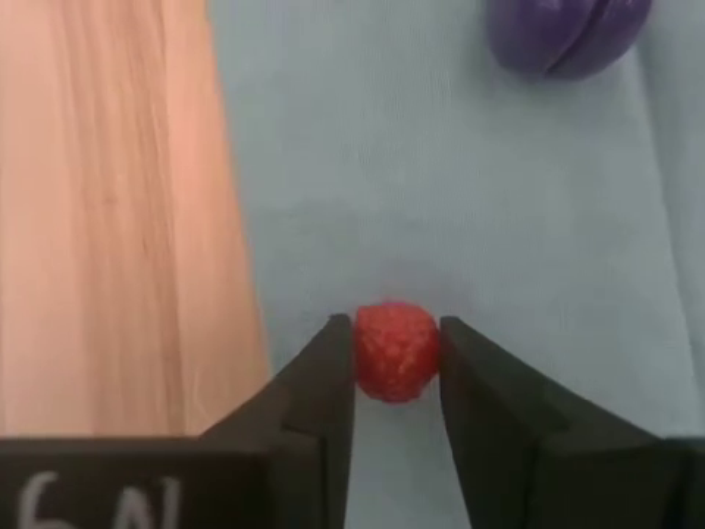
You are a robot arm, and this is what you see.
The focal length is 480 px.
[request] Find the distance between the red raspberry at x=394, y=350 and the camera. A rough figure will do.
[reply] 10 cm
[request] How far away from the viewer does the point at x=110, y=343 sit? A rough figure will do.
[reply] 12 cm
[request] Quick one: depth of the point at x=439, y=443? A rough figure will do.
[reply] 11 cm
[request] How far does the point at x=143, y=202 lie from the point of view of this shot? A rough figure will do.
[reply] 13 cm
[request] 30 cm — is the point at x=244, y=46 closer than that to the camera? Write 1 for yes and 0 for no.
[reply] 1
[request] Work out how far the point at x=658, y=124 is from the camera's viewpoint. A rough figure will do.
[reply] 12 cm
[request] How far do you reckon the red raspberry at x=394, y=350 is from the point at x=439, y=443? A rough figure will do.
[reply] 3 cm
